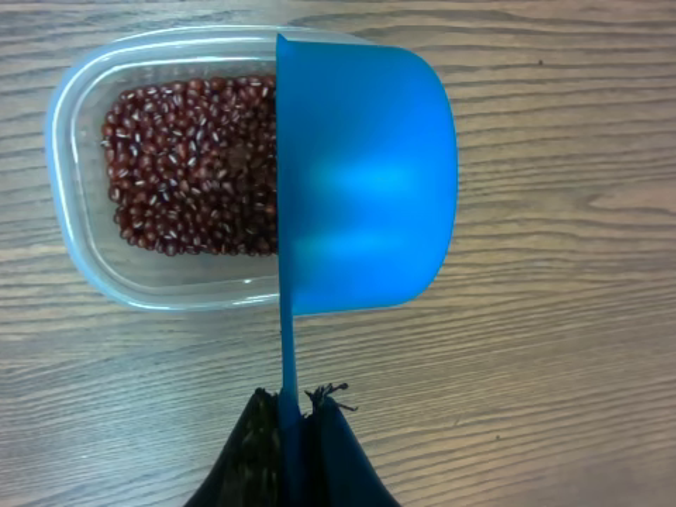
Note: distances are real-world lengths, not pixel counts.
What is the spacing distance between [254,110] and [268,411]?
18.2 centimetres

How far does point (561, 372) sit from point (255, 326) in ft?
0.83

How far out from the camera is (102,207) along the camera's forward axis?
0.660ft

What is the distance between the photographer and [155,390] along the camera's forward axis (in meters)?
0.29

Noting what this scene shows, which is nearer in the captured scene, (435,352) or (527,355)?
(435,352)

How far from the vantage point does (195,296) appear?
20.7 centimetres

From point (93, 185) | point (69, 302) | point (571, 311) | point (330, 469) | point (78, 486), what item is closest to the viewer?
point (330, 469)

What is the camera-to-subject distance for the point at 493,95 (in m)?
0.30

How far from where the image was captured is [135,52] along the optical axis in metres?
0.17

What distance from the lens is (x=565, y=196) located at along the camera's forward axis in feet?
1.10

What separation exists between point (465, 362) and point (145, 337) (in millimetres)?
229

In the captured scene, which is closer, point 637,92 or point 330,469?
point 330,469

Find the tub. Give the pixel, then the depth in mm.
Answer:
(71,168), 178 mm

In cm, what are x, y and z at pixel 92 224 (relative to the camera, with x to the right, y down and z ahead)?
(-10.6, -1.2, 18.9)

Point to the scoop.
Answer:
[361,178]

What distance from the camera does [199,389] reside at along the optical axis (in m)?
0.29

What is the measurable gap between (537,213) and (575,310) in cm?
9.1

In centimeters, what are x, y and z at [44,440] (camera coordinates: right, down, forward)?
(-18.5, 11.8, 27.4)

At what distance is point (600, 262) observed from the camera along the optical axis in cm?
36.2
